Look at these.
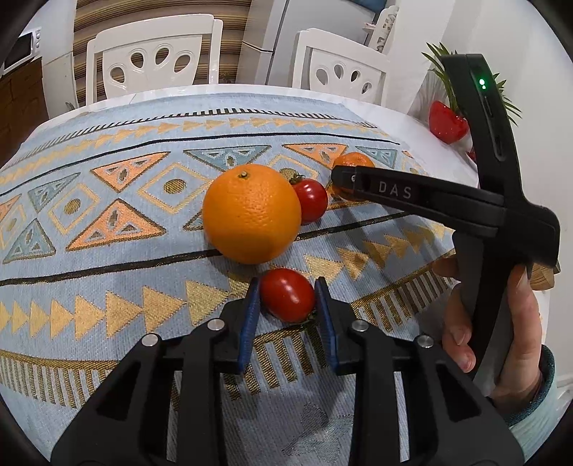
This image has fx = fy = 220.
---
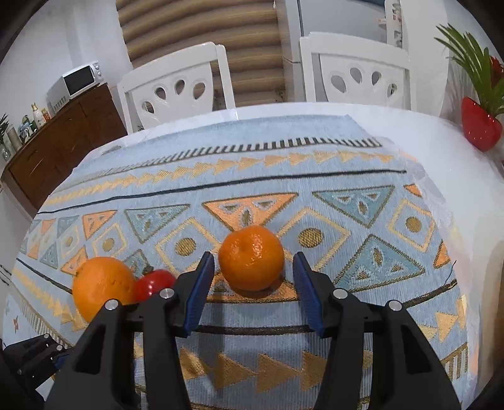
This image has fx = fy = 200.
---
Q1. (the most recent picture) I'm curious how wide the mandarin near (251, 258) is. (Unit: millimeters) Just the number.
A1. 41

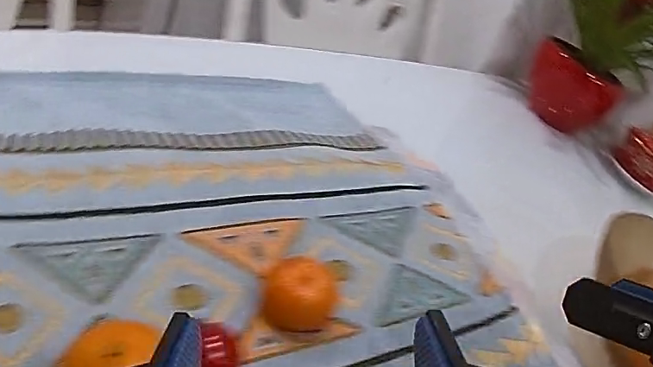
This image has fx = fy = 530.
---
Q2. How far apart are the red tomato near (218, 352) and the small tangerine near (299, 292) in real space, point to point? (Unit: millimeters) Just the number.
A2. 62

